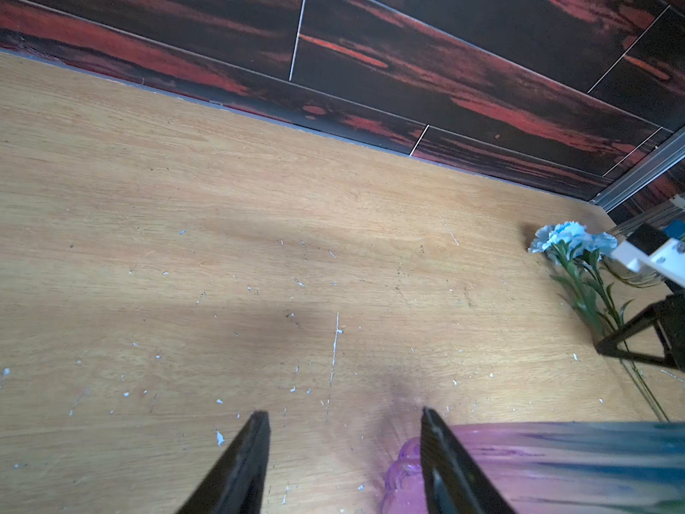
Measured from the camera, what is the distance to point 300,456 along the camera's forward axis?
7.49 inches

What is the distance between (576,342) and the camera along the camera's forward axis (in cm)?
35.8

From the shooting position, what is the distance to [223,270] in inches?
9.74

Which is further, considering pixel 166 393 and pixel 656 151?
pixel 656 151

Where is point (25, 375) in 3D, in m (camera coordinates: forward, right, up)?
(0.167, -0.187, -0.065)

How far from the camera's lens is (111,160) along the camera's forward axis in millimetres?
275

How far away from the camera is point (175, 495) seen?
0.524 ft

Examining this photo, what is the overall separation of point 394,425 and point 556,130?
1.789 feet

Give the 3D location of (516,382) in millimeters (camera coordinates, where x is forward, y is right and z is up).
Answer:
(289, 173, -118)

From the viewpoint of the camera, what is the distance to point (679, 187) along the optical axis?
0.552m

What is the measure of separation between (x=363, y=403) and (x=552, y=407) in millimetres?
205

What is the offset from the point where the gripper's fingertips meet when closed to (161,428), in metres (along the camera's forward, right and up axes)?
(0.079, -0.110, -0.047)

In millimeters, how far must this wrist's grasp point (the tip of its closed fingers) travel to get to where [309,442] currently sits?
125

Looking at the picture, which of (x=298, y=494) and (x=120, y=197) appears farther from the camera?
(x=120, y=197)

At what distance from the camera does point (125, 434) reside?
16.7 cm

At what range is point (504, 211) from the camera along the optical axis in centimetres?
48.0

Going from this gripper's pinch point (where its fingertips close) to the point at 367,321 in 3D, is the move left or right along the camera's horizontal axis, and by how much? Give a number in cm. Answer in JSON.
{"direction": "right", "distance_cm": 2.5}

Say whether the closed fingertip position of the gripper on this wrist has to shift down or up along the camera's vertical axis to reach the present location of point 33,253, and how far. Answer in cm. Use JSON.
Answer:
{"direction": "up", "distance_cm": 5.4}

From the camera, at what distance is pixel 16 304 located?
184mm

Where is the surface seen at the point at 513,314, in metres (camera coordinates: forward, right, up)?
(0.346, 0.204, -0.064)

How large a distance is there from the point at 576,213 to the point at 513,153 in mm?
181

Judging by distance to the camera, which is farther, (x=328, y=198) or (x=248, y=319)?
(x=328, y=198)

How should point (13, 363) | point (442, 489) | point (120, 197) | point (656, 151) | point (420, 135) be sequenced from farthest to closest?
point (656, 151)
point (420, 135)
point (120, 197)
point (13, 363)
point (442, 489)

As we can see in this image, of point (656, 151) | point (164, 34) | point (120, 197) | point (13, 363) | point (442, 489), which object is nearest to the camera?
point (442, 489)

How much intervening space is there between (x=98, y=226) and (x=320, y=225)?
0.641 feet

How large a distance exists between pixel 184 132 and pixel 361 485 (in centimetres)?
36.7

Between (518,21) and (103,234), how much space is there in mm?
506
